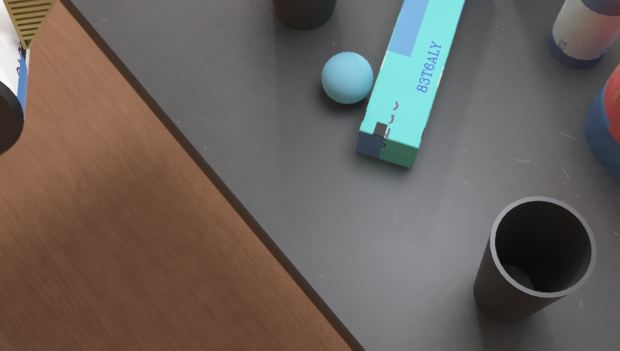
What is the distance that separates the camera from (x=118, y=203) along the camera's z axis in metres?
1.51

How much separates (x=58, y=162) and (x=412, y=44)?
99.8cm

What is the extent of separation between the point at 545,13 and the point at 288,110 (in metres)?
0.23

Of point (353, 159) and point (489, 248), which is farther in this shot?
point (353, 159)

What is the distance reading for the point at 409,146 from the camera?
2.150 feet

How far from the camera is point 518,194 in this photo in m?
0.68

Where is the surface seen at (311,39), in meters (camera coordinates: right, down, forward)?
(0.001, -0.110, 0.731)

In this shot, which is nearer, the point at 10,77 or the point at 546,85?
the point at 10,77

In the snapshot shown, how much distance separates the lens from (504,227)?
588mm

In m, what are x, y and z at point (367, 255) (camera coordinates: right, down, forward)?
(0.042, 0.059, 0.660)

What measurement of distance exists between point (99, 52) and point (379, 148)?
1066 millimetres

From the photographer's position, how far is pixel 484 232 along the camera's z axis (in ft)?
2.20

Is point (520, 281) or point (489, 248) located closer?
point (489, 248)

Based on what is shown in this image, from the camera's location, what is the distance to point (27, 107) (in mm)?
1581

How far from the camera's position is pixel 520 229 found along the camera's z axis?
0.60m

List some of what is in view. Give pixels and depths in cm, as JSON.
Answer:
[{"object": "cup", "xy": [533, 259], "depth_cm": 63.3}, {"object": "ball", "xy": [347, 77], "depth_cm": 67.5}]

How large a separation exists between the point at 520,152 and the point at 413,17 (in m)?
0.13

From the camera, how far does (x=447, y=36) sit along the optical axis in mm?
690
